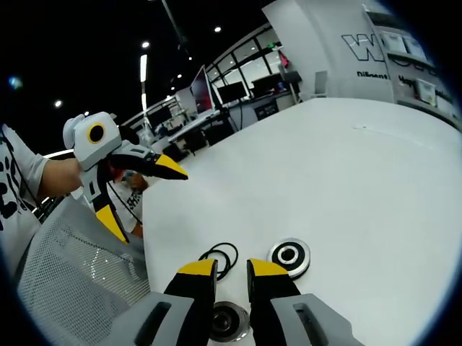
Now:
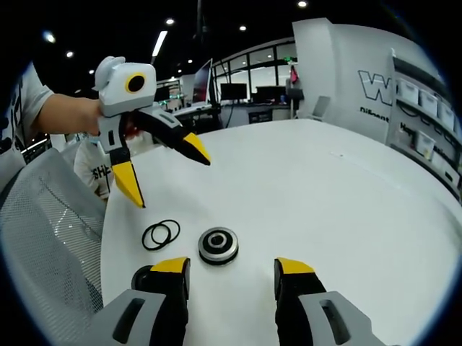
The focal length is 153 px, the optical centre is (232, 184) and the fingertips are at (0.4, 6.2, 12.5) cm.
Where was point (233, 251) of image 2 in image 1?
[308, 262]
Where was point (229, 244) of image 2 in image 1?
[302, 256]
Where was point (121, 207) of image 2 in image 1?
[161, 240]
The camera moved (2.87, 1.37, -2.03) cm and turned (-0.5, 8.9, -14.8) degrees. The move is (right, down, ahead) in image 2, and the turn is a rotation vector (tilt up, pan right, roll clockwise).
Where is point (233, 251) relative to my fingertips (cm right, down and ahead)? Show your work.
Match in image 1: (308, 262)
Lens distortion: too large to triangulate
Estimated depth ≈ 13.9 cm
Right of the camera ≈ 0.1 cm
Down from the camera ≈ 6.5 cm
From the fingertips = (right, down, depth) - fingertips = (0.1, 6.5, 13.9) - (0.4, 6.2, 12.5) = (-0.3, 0.3, 1.4) cm
Between the fingers? maybe
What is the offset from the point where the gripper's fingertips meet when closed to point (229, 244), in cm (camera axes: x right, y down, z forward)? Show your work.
Match in image 1: (302, 256)
Lens distortion: too large to triangulate
Estimated depth ≈ 14.5 cm
Right of the camera ≈ -0.3 cm
Down from the camera ≈ 6.0 cm
From the fingertips = (right, down, depth) - fingertips = (-0.3, 6.0, 14.5) - (0.4, 6.2, 12.5) = (-0.7, -0.2, 2.0) cm
Between the fingers? no
